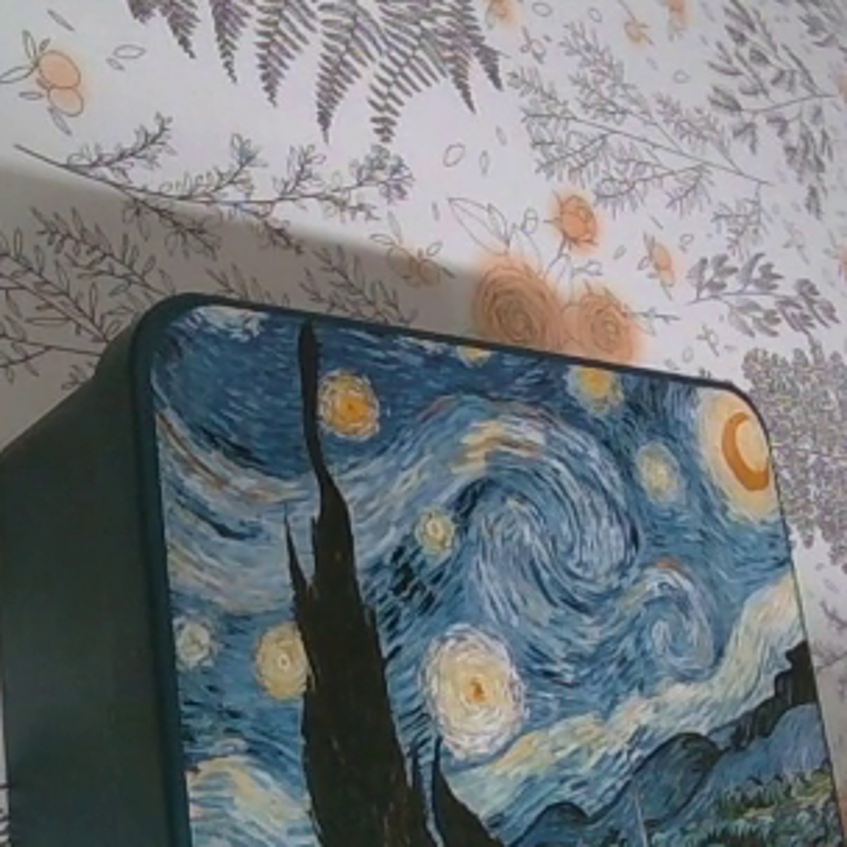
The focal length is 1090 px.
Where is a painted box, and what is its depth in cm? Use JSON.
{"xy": [413, 731], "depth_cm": 18.2}
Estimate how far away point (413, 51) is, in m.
0.339
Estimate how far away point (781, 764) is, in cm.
24.4
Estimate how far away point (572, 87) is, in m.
0.388
